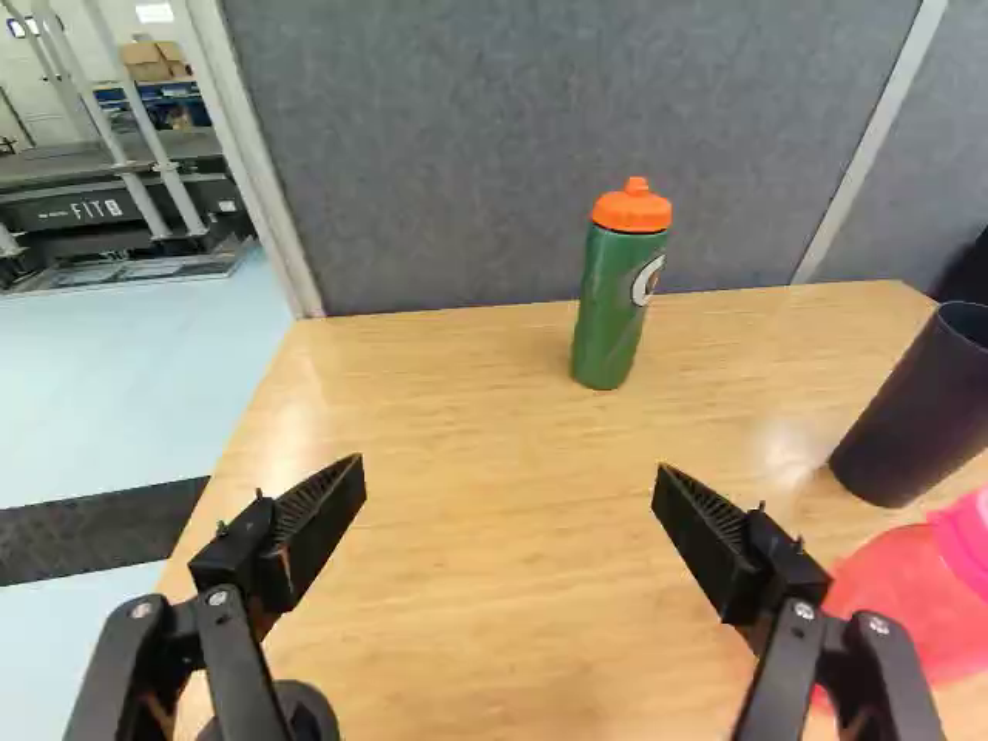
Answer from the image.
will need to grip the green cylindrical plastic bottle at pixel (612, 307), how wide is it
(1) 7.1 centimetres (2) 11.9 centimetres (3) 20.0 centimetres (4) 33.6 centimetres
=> (1)
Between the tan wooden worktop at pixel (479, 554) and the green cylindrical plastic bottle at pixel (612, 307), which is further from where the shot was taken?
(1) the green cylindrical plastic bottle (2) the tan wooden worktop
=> (1)
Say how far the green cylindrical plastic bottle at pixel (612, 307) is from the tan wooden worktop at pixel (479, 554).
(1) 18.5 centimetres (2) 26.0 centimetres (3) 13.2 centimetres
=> (2)
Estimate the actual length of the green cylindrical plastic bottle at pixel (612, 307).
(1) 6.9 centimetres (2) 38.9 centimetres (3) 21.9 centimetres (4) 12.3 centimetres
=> (3)
